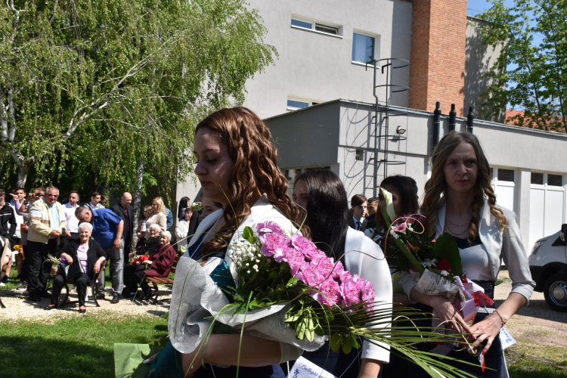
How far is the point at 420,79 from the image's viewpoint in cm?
1970

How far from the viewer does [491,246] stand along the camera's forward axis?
2619 millimetres

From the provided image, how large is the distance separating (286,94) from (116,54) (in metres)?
7.40

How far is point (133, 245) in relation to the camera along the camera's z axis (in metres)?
14.6

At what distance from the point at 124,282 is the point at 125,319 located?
2242 mm

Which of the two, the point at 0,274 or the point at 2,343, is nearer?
the point at 2,343

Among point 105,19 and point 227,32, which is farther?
point 227,32

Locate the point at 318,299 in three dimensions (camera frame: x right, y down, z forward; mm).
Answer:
(112, 354, 1508)

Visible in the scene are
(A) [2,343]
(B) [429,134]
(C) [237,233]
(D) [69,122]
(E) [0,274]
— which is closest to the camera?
(C) [237,233]

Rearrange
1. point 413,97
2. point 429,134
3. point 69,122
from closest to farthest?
1. point 69,122
2. point 429,134
3. point 413,97

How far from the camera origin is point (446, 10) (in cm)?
1964

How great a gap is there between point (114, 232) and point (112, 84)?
4928 mm

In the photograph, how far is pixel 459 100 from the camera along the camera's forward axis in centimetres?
2031

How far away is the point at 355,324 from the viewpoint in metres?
1.61

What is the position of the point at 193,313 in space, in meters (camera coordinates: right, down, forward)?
(-0.28, 0.39, 1.47)

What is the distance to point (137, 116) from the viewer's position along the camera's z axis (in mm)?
12047

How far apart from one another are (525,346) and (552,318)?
2.61 m

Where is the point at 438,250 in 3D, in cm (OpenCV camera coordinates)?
(80, 32, 243)

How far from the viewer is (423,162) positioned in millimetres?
14164

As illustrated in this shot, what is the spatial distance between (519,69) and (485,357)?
2456cm

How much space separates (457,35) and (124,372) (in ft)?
69.4

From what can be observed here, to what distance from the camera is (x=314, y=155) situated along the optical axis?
14.0 metres
